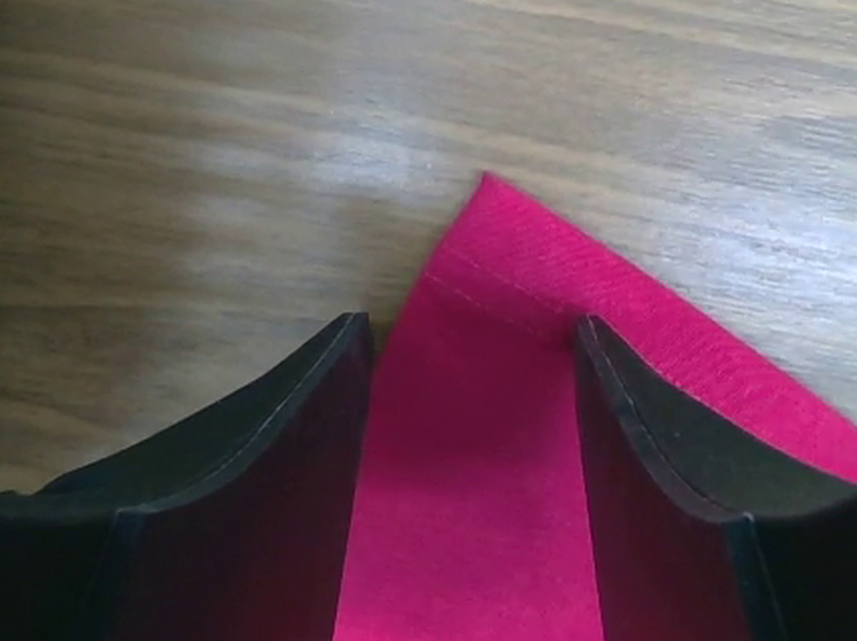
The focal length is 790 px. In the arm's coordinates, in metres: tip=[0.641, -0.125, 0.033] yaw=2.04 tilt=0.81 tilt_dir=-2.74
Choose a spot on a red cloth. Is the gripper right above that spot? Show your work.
Red cloth: at (468, 591)
Spot straight below the gripper: (469, 328)
Error right in the image: about 0.000 m
Error up in the image: about -0.055 m
Image right, in the arm's axes = (cos(yaw), sin(yaw)) = (cos(2.04), sin(2.04)) = (-0.452, 0.892)
Image up, in the arm's axes = (-sin(yaw), cos(yaw)) = (-0.892, -0.452)
Move = error right * image right + error up * image up = 0.000 * (-0.452, 0.892) + (-0.055) * (-0.892, -0.452) = (0.049, 0.025) m
New position = tip + move = (0.641, -0.125) + (0.049, 0.025) = (0.690, -0.100) m
Length of the move = sqrt(0.049^2 + 0.025^2) = 0.055 m
Lined up (within 0.02 m)? 0.055 >= 0.02, so no
